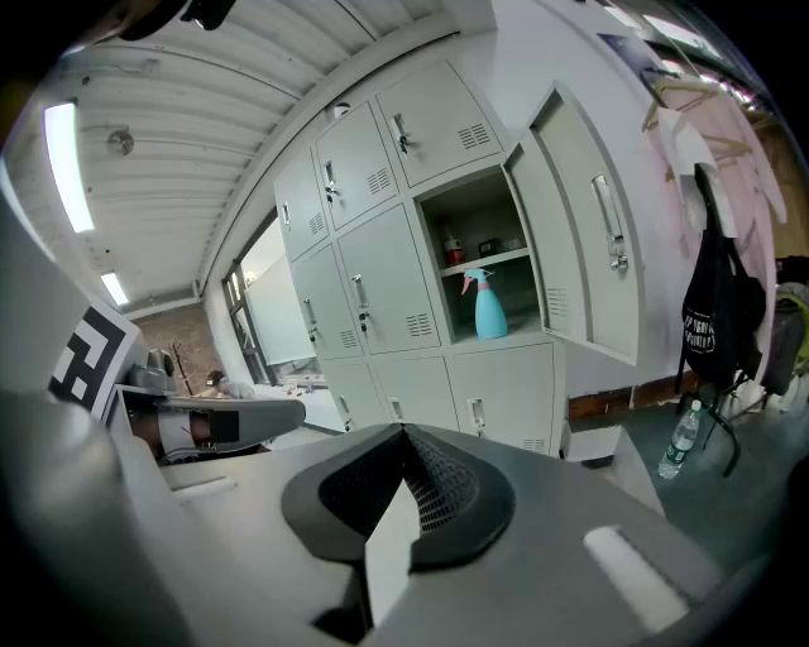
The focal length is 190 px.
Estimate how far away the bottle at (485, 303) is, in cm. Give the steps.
Actual size: about 18.9 cm
Edge pixels: (479, 268), (493, 339)
Size in the image = sqrt((493 - 479)^2 + (339 - 268)^2) = 72 px
Distance = focal length * actual size / size in the image = 190 * 18.9 / 72 = 49.9 cm
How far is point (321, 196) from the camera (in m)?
0.584
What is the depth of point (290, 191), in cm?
64.7
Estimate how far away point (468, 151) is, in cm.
36.5
